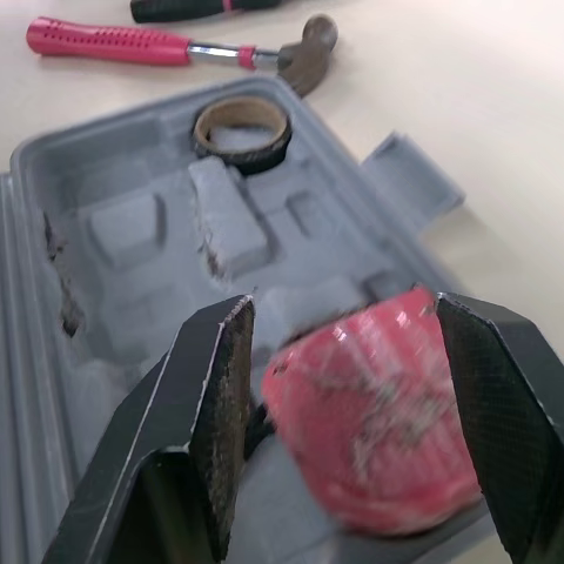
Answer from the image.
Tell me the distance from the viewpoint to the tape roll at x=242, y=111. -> 20.7 cm
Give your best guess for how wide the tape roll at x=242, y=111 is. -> 4.2 cm
